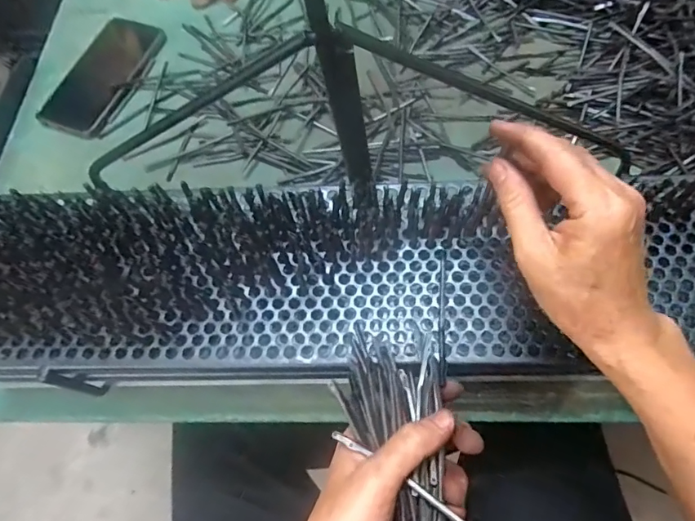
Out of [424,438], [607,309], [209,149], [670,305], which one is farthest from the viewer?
[209,149]

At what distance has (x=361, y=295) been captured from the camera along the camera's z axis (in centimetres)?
33.7

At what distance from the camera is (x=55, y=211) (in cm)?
37.3

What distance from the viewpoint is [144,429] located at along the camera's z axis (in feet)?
3.263

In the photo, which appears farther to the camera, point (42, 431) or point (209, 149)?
point (42, 431)

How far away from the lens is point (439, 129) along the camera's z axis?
485 mm

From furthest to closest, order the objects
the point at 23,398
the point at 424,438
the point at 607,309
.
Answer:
1. the point at 23,398
2. the point at 424,438
3. the point at 607,309

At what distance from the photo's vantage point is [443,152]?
1.542 ft

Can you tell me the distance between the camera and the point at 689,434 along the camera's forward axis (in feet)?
0.720

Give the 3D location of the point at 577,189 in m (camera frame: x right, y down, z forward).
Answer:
(0.116, -0.035, 0.224)

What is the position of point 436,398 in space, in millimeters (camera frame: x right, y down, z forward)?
(57, 85, 291)

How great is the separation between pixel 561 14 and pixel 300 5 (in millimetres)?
317

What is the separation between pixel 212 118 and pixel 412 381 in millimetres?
374

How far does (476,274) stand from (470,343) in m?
0.050

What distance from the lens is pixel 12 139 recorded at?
54.3cm

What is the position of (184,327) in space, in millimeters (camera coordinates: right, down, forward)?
(-113, 47, 344)

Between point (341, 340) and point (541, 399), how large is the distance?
0.179m

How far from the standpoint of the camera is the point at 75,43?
1.903ft

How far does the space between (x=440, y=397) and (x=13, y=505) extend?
1.044m

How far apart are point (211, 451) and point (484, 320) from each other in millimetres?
320

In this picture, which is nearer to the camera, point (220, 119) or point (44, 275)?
point (44, 275)

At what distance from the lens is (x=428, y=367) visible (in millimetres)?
300

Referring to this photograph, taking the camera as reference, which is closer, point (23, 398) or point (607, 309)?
point (607, 309)
